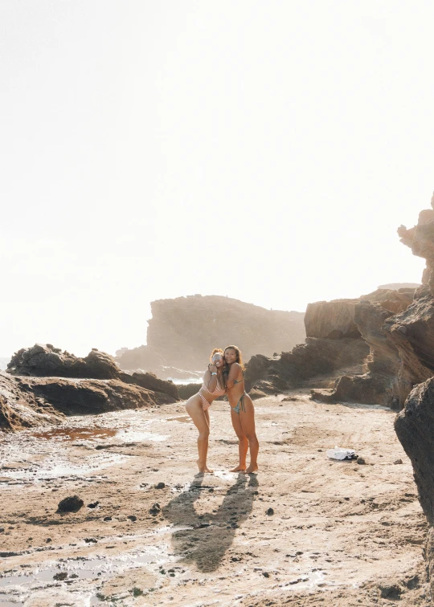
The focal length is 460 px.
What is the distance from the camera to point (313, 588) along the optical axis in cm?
304

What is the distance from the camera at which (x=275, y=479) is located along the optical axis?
6.19m

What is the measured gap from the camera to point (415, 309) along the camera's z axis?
1016 centimetres

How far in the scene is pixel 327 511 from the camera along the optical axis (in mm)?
4656

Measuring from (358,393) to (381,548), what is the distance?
50.6ft

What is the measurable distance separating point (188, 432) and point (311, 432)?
2.86m

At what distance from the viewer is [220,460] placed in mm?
7578

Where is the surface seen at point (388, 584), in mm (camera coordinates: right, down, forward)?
(1087, 1779, 2885)

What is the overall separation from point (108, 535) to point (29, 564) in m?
0.77

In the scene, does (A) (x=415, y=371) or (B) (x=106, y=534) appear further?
(A) (x=415, y=371)

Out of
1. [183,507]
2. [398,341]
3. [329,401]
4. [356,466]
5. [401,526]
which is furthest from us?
[329,401]

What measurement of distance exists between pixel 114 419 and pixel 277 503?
979 centimetres

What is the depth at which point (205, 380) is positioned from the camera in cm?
682

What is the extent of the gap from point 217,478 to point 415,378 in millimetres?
6575

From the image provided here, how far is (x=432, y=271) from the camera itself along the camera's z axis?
348 inches

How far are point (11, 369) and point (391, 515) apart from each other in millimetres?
16547

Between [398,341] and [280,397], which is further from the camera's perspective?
[280,397]

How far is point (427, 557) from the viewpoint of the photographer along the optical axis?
2895 millimetres

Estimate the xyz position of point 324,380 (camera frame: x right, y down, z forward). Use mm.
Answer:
(5678, 4062, 24109)

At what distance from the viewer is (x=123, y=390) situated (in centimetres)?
1759

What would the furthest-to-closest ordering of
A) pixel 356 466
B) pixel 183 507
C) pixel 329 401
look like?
pixel 329 401, pixel 356 466, pixel 183 507

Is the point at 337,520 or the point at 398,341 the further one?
the point at 398,341

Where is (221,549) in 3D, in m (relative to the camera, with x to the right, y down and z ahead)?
(0.04, 2.07, 3.83)
